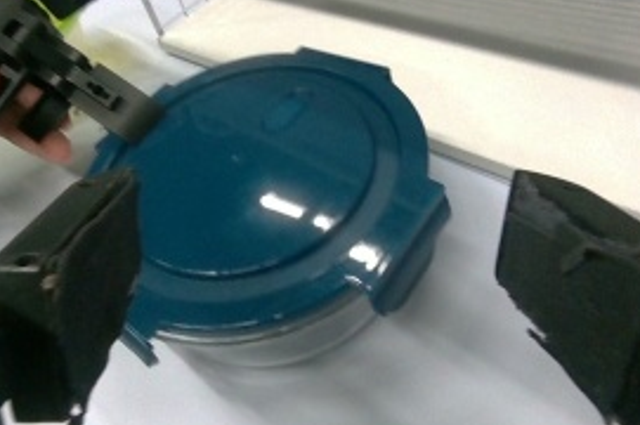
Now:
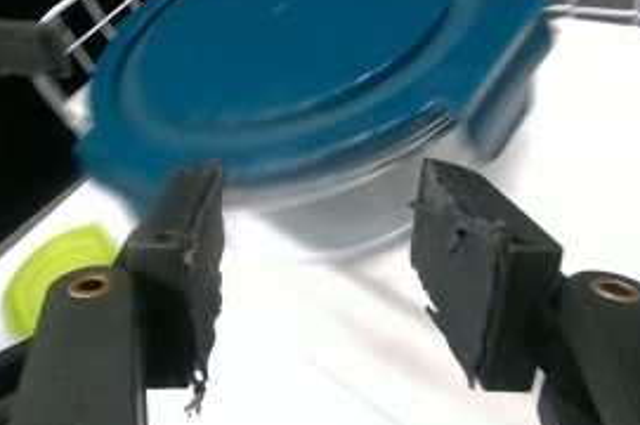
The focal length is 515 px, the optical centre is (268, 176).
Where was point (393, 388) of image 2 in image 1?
hidden
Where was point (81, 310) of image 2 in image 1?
on the gripper
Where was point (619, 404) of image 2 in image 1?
on the gripper
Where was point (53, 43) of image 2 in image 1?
moved
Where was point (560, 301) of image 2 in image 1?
on the gripper
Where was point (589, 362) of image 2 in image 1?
on the gripper
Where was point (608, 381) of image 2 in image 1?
on the gripper
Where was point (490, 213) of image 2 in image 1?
on the gripper
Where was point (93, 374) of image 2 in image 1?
on the gripper
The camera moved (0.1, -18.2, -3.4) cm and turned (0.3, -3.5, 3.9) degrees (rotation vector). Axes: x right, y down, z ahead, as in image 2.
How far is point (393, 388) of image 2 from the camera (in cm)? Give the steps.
Match in image 1: hidden, so can't triangulate
Depth: about 32.5 cm
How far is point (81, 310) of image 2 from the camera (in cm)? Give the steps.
Match in image 1: it moves with the camera, so can't triangulate
Depth: about 6.5 cm
